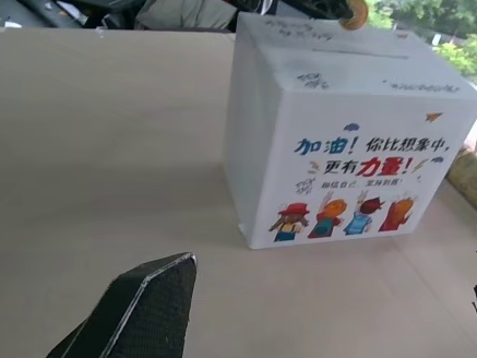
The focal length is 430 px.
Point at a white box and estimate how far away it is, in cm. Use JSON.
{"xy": [344, 153], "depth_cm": 29.6}
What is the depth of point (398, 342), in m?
0.327
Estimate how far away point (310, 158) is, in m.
0.291
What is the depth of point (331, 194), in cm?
31.9
